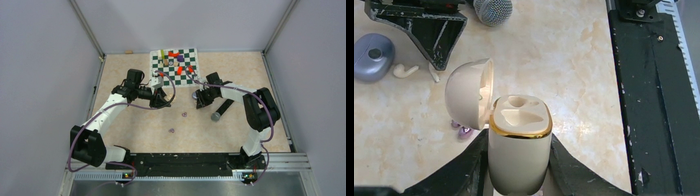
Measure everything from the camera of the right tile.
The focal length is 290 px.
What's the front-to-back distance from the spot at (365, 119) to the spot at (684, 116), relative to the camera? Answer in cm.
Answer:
9.2 cm.
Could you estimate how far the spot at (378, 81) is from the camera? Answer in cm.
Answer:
34.9 cm.
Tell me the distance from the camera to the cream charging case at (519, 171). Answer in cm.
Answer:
9.4 cm.
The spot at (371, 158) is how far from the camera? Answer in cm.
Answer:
31.2 cm.
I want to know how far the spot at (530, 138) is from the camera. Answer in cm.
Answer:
9.1 cm.
